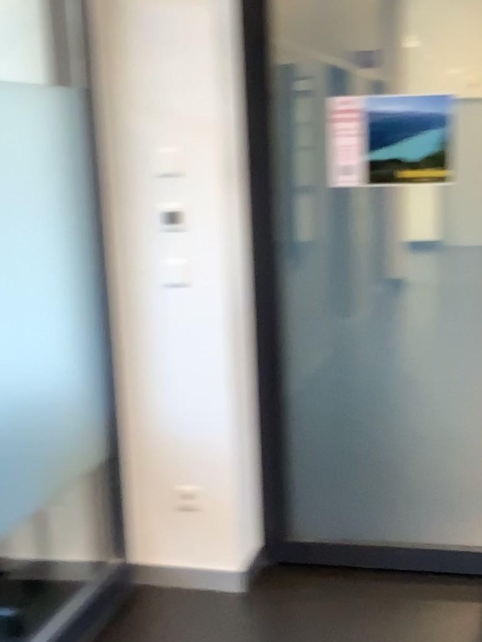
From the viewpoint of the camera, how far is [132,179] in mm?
3443

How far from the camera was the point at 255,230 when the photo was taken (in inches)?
142

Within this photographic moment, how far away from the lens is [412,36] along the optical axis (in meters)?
3.40

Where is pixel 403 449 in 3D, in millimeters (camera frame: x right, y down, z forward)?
(598, 474, 3711)

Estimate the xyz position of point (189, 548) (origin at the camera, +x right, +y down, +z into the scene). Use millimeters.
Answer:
(-187, 828, 3684)

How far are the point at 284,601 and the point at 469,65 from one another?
6.32 ft

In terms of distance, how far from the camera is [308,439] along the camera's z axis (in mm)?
3757

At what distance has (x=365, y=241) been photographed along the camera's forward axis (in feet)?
11.7

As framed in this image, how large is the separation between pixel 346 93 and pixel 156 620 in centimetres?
190

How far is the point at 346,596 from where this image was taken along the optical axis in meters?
3.53

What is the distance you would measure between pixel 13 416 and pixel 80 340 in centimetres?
72

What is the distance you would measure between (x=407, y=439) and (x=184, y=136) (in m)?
1.34

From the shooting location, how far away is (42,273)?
3228 mm

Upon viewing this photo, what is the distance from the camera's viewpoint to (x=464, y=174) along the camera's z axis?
3.40 meters

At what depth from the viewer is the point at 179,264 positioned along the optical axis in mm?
3526

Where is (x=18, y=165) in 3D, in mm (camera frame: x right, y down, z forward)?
(-641, -451, 3040)
